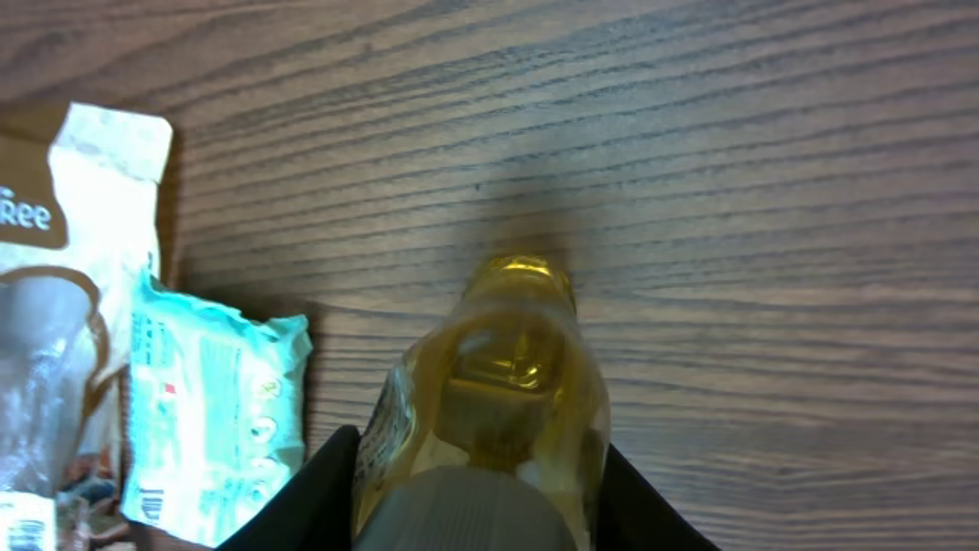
1. If a crop mistakenly cut the teal packet at <219, 365> out of the photo, which half was removed, right or left?
left
2. If the gripper sweeps from the far left of the camera view to the far right, does it pass the brown snack pouch at <83, 152> after or before passing its current position?
before
3. Suppose the frame were flipped horizontally; would the brown snack pouch at <83, 152> then be leftward of the bottle at <494, 397>?
no
4. A guess about which side of the bottle at <494, 397> the teal packet at <219, 365> is on turned out correct. Which side was guessed, right or left?
left
5. If something moved straight from the lens to each object at the same pace, which trip, to the bottle at <494, 397> or the teal packet at <219, 365>, would be quicker?
the bottle
